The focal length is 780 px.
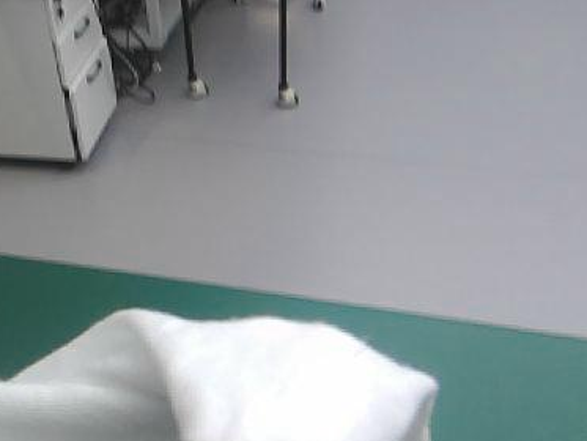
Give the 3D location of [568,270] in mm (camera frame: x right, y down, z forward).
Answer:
(732, 133, 2108)

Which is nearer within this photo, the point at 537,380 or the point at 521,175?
the point at 537,380

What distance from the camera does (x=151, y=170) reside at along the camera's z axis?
8.113 feet

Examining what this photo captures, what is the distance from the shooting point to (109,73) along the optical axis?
8.833 feet

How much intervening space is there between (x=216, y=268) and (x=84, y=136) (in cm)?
73.2

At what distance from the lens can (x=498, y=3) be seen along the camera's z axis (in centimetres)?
356.4

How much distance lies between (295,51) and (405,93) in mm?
552

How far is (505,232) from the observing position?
7.325ft

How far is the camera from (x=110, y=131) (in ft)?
8.779

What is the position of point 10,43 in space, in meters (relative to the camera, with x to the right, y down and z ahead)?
(-0.823, -0.514, 2.255)

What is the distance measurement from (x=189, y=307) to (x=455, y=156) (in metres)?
1.840

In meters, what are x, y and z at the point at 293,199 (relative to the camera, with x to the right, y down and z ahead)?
(0.000, -0.064, 2.346)

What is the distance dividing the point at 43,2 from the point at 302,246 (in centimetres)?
99.5

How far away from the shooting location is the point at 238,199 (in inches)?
92.21

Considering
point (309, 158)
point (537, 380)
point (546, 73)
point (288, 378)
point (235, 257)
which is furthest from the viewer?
point (546, 73)

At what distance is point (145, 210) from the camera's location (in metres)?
2.292

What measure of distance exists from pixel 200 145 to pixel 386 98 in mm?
735

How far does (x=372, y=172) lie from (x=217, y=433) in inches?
94.48

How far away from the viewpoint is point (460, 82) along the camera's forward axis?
298.5 cm

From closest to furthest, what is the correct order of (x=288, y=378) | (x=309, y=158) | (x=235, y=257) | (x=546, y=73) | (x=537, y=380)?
(x=288, y=378)
(x=537, y=380)
(x=235, y=257)
(x=309, y=158)
(x=546, y=73)

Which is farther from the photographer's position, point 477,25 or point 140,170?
point 477,25

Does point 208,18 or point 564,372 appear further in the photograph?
point 208,18

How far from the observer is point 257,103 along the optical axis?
285.8 cm
